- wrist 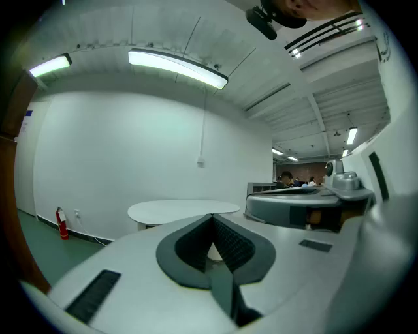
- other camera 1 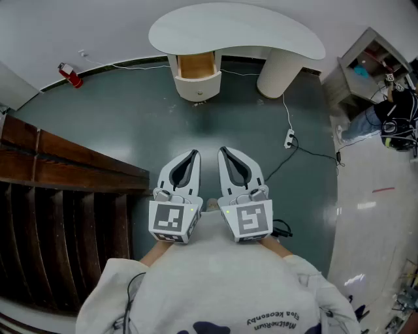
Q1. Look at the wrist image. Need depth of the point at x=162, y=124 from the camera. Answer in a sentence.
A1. I'd say 4.0 ft.

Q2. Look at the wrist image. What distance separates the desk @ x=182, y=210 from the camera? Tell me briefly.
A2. Depth: 3.0 ft.

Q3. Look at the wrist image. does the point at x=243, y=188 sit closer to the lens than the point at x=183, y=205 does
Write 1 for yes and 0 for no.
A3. 0

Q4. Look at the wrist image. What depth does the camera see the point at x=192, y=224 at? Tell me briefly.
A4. Maybe 0.3 ft.

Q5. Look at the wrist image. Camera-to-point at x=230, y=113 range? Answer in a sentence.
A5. It's about 5.7 ft away.

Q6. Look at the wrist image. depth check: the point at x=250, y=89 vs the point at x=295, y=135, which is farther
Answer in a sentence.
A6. The more distant is the point at x=295, y=135.

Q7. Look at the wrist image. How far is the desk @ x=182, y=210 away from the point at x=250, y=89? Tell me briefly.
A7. Around 6.8 ft.

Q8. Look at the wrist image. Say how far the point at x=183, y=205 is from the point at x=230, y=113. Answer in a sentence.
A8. I get 5.8 ft.

